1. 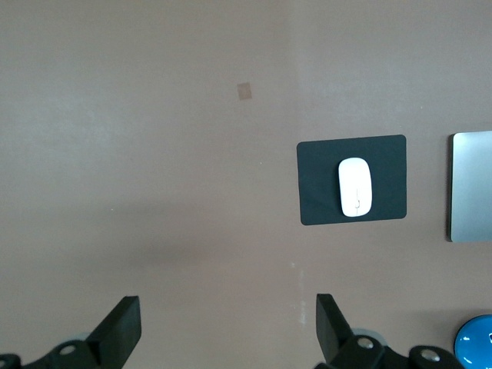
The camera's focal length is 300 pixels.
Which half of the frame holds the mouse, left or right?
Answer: right
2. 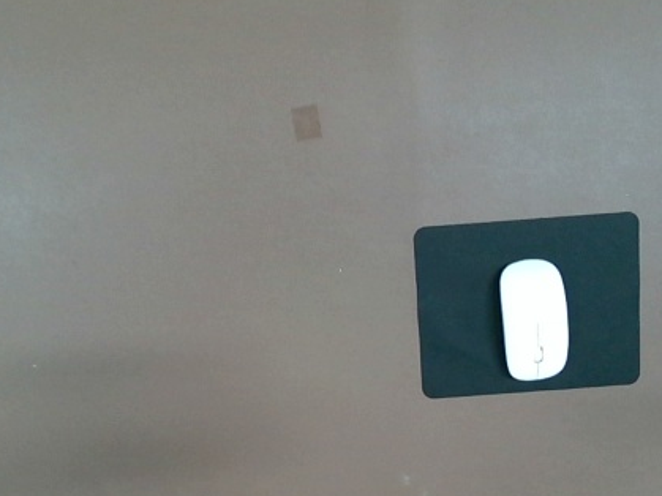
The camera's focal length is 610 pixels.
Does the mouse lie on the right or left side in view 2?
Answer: right
